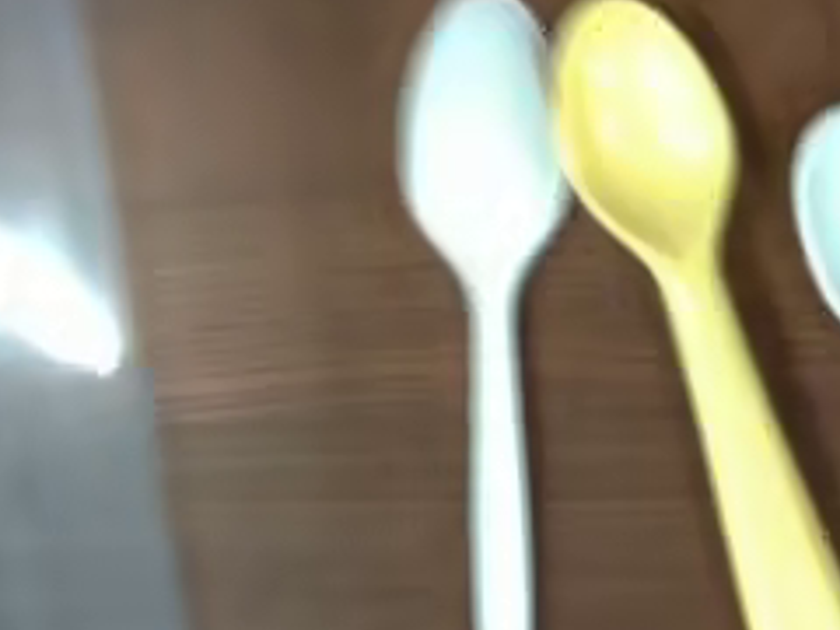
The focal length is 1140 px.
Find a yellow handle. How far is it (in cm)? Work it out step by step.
Pixel: (803, 621)
Edge pixels: (721, 525), (808, 496)
Apparent size = √((808 - 721)² + (525 - 496)²) = 92 px
Physical size ≈ 1.8 cm
Depth = focal length · physical size / apparent size = 1140 · 1.8 / 92 = 22.3 cm
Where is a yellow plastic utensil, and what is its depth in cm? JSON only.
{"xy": [645, 134], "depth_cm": 23.8}
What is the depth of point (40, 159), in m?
0.292
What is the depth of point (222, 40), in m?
0.276
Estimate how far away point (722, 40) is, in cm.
23.9
